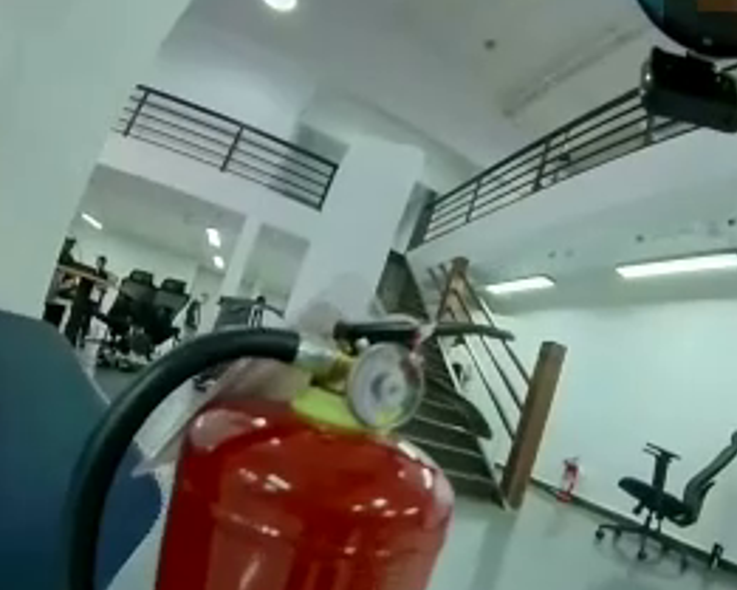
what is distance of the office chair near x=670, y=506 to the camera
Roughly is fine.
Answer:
77 in
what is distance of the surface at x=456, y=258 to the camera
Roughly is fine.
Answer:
187 in
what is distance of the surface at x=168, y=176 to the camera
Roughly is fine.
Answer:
216 in
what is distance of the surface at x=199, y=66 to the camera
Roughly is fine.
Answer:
225 in
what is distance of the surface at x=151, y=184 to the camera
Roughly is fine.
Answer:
218 in
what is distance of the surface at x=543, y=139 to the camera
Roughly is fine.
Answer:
162 in
